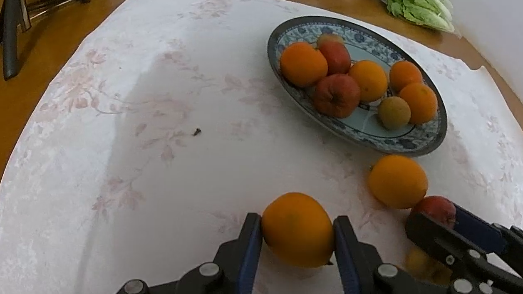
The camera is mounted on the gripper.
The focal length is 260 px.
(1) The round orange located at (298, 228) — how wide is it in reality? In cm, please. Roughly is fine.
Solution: 3cm
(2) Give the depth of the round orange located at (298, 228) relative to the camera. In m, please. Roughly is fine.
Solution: 0.11m
